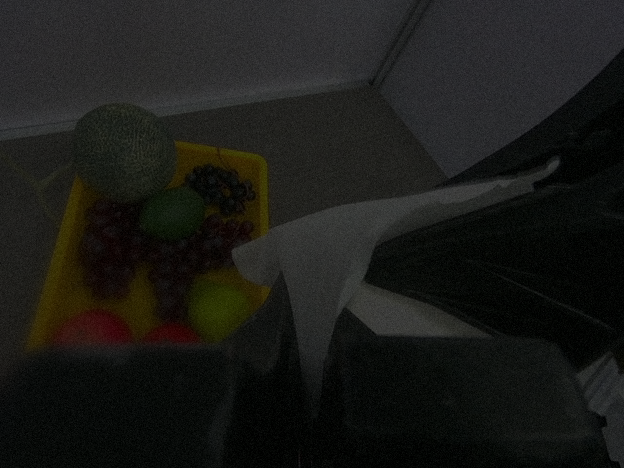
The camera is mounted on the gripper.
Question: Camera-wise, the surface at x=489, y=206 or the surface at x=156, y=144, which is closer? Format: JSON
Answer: {"result": "surface at x=489, y=206"}

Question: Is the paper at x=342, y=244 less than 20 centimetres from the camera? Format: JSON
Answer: {"result": true}

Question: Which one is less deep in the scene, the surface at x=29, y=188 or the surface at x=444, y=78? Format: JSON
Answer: {"result": "surface at x=29, y=188"}

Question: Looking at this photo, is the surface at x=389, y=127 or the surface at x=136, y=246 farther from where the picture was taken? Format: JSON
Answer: {"result": "surface at x=389, y=127"}

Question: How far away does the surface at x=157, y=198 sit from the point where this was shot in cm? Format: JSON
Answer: {"result_cm": 46.1}

